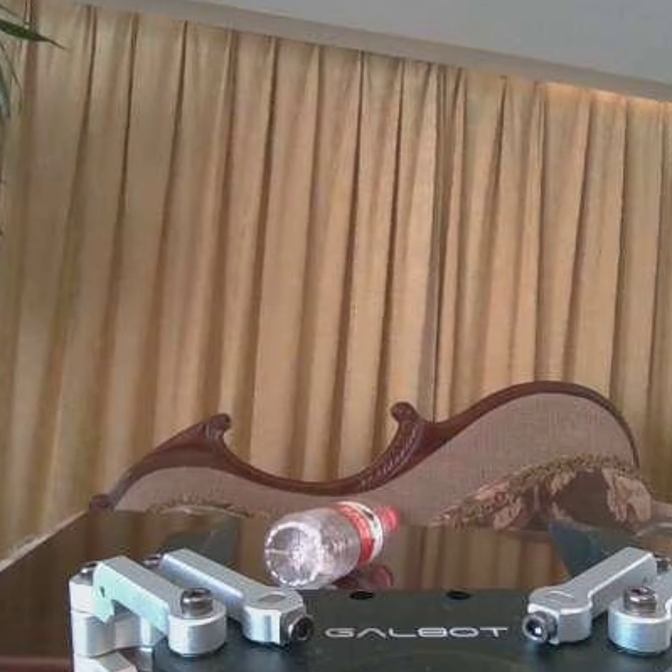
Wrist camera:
- estimated depth of the bottle at <315, 546>: 51.6 cm.
- grip width for the bottle at <315, 546>: 5.8 cm.
